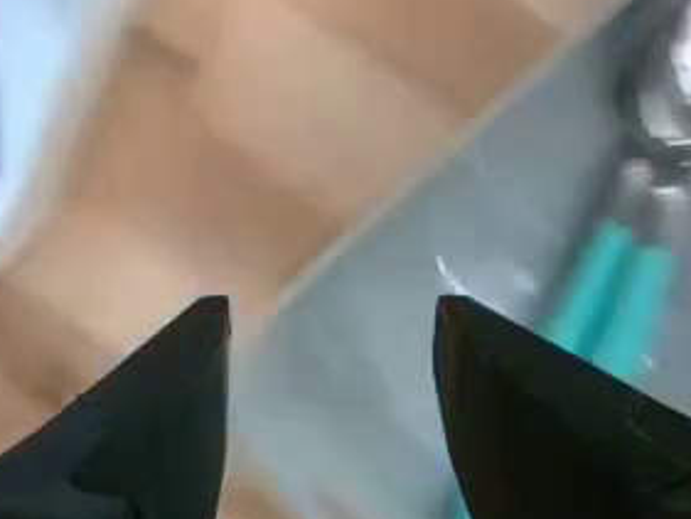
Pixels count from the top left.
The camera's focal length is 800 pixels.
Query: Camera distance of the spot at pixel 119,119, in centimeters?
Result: Along the camera's viewing axis, the spot at pixel 119,119 is 24.5 cm out.
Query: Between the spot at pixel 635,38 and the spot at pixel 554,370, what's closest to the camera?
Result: Looking at the spot at pixel 635,38 and the spot at pixel 554,370, the camera sits closer to the spot at pixel 554,370.
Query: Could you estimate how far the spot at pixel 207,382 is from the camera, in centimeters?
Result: The distance between the lens and the spot at pixel 207,382 is 8.0 cm.
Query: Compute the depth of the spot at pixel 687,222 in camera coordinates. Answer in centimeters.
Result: The spot at pixel 687,222 sits 25.5 cm from the camera.
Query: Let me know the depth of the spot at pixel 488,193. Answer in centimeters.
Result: The range from the camera to the spot at pixel 488,193 is 25.0 cm.
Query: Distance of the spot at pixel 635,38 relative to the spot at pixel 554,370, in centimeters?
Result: Between the spot at pixel 554,370 and the spot at pixel 635,38, the distance is 19.0 cm.
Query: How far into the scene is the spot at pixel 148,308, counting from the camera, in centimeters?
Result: Looking through the camera, the spot at pixel 148,308 is about 25.3 cm away.
